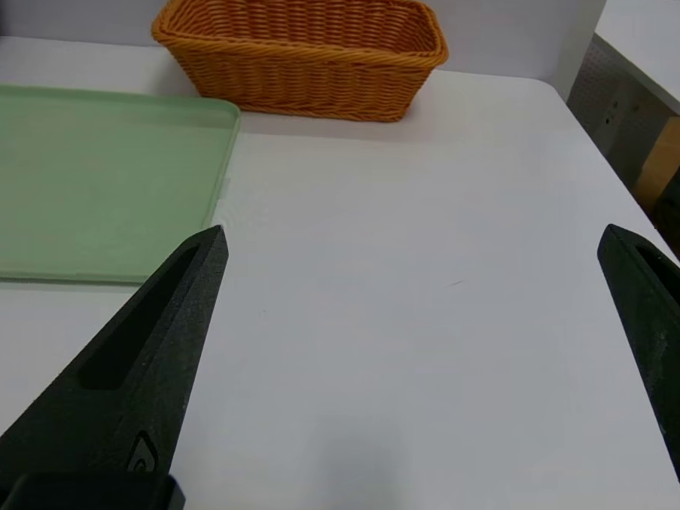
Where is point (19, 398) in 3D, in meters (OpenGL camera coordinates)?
(-0.180, -0.081, -0.284)

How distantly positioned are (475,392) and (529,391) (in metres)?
0.04

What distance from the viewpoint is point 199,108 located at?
53.2cm

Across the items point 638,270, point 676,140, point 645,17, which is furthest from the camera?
point 676,140

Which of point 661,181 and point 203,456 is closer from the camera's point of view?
point 203,456

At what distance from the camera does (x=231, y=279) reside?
0.36 m

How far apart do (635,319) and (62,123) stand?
1.767 feet

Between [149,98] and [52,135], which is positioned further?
[149,98]

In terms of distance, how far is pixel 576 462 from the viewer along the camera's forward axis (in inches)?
10.63

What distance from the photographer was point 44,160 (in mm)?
451

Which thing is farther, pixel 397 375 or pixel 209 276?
pixel 397 375

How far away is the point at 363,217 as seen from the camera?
1.384ft

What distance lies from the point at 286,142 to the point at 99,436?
46.0 cm

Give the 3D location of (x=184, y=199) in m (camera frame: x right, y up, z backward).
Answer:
(-0.131, 0.047, -0.422)

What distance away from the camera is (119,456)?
0.223 ft

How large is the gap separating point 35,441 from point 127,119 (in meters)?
0.51

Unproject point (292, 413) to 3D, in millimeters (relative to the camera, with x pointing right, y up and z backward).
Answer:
(-27, -92, -284)

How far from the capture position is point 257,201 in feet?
1.41

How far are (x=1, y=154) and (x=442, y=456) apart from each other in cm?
45.2

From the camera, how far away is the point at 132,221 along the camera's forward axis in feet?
1.30

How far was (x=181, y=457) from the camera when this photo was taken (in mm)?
263

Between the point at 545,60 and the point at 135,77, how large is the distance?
0.53 metres

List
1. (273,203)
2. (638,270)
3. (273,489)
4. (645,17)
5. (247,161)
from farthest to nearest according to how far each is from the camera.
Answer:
(645,17) > (247,161) > (273,203) > (273,489) > (638,270)
